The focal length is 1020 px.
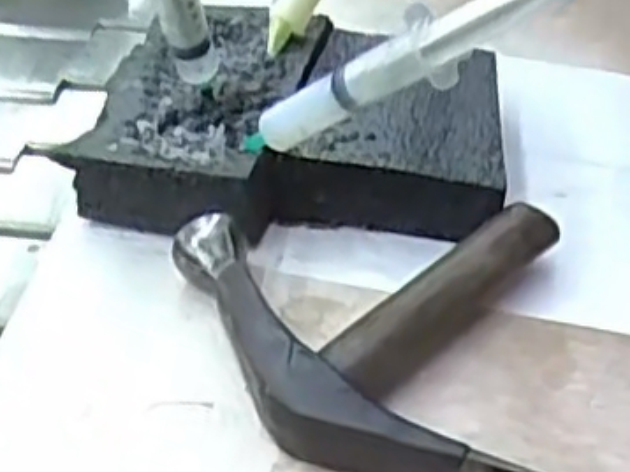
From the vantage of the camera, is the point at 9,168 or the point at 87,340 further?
the point at 9,168

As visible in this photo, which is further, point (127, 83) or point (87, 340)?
point (127, 83)

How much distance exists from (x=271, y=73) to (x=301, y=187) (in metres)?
0.06

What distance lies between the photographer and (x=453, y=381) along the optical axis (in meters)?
0.34

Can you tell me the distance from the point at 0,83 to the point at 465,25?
1.230 ft

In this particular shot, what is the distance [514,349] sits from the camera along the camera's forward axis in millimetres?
358

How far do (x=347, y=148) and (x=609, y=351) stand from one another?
4.80 inches

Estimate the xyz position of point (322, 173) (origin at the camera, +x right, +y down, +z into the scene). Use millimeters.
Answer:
(3, -24, 391)

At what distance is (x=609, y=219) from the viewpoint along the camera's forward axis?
1.350 ft

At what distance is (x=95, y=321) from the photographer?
0.39m

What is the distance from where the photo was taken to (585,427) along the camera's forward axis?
13.10 inches

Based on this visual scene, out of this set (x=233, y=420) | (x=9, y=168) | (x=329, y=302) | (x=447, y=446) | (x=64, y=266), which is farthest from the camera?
(x=9, y=168)

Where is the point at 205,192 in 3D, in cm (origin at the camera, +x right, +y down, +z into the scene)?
(-4.1, -1.6, 38.5)

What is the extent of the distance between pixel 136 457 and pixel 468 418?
10.9cm

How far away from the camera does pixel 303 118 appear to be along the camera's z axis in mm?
365

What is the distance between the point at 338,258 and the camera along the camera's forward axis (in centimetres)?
39.5

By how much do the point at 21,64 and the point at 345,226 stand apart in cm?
31.0

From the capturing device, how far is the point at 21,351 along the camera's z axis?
0.41 metres

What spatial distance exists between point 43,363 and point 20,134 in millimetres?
198

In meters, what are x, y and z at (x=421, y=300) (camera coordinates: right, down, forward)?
(0.036, 0.022, 0.346)

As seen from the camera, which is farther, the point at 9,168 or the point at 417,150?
the point at 9,168

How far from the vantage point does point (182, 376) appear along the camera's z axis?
1.148ft

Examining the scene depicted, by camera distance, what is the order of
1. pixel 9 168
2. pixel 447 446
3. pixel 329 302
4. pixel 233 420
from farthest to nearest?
pixel 9 168
pixel 329 302
pixel 233 420
pixel 447 446
